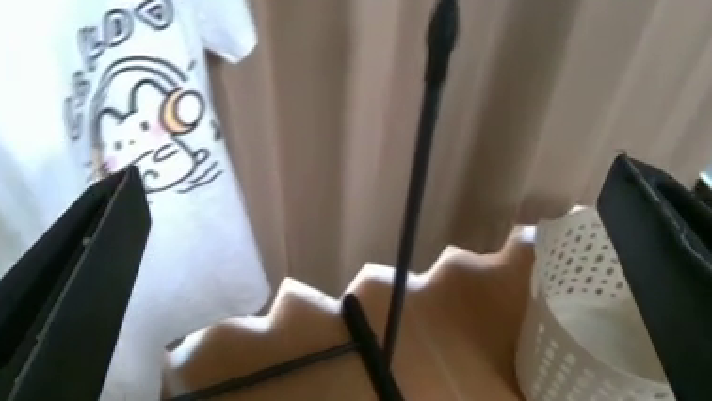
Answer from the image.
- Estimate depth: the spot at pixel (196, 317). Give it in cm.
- Close to 94.0 centimeters.
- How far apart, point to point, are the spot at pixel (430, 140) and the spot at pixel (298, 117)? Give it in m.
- The distance is about 0.309 meters.
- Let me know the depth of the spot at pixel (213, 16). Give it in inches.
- About 28.0 inches from the camera.
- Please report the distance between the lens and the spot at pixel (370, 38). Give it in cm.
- 89.2 centimeters, roughly.
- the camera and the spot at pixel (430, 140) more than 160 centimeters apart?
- no
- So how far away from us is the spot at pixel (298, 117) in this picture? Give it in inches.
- 39.9 inches from the camera.
